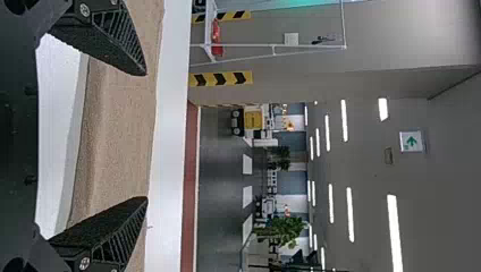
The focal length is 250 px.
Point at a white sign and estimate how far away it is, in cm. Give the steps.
Position in the image: (411, 137)
Edges: (401, 142), (422, 141)
Span in the image = sqrt((422 - 401)**2 + (142 - 141)**2) = 21 px
Actual span ~ 23.2 cm
Depth = focal length * actual span / span in the image = 250 * 23.2 / 21 = 276.2 cm
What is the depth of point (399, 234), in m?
3.46
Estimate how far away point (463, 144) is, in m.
2.23
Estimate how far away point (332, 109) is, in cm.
756.1
